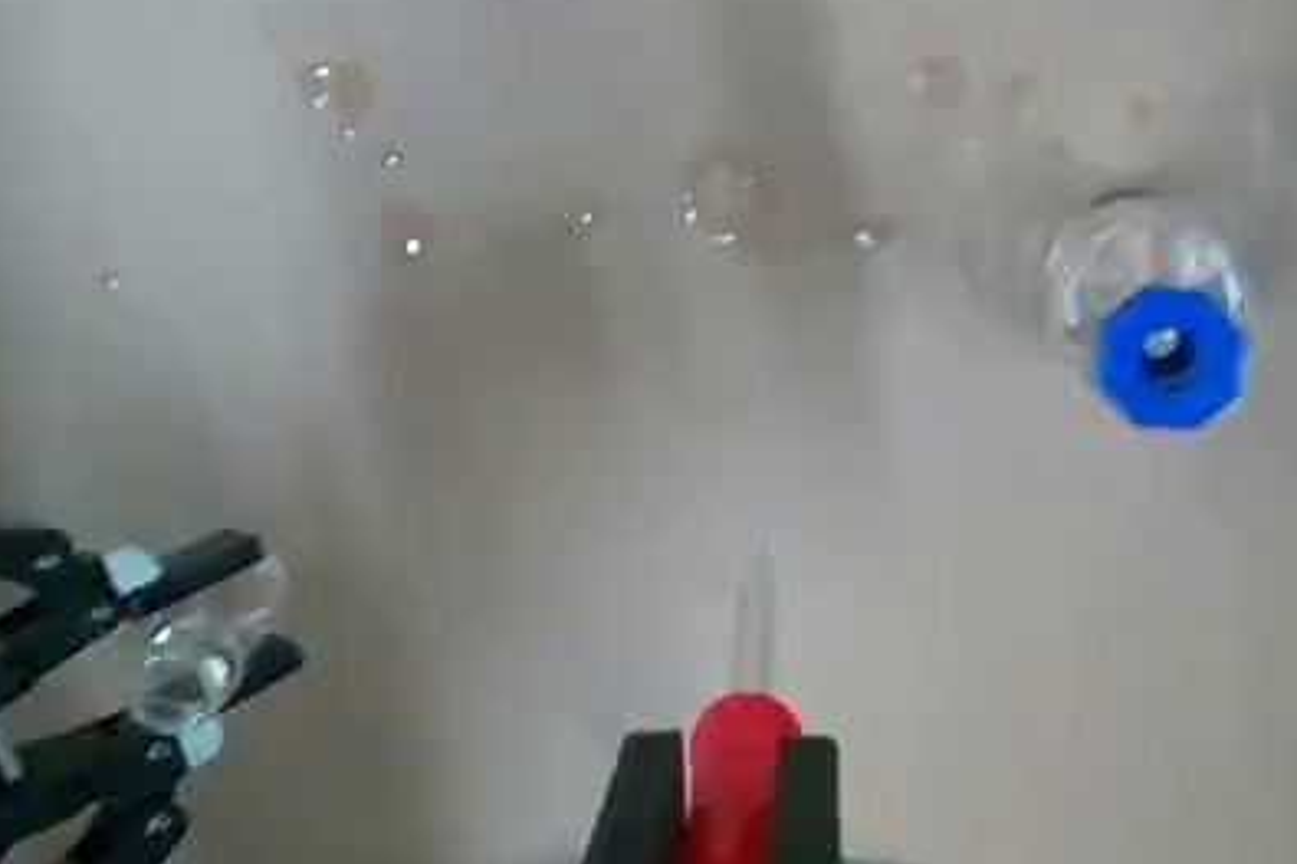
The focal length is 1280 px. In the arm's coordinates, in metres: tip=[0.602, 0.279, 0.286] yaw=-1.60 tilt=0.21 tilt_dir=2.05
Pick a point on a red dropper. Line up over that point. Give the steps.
Red dropper: pixel (733, 780)
Spot straight below the gripper: (938, 333)
Offset right in the picture ≈ 0.002 m
Offset up in the picture ≈ 0.006 m, after correcting for the viewing angle (in raw pixels, the point is below the landing spot)
Picture right, in the arm's axes = (cos(yaw), sin(yaw)) = (cos(-1.60), sin(-1.60)) = (-0.029, -1.000)
Picture up, in the arm's axes = (-sin(yaw), cos(yaw)) = (1.000, -0.029)
Move = offset right · picture right + offset up · picture up = 0.002 · (-0.029, -1.000) + 0.006 · (1.000, -0.029) = (0.006, -0.002) m
Goal = tip + move = (0.602, 0.279) + (0.006, -0.002) = (0.608, 0.277) m
Distance to move = √(0.006² + (-0.002)²) = 0.006 m
Lined up already (within 0.02 m)? 0.006 < 0.02, so yes
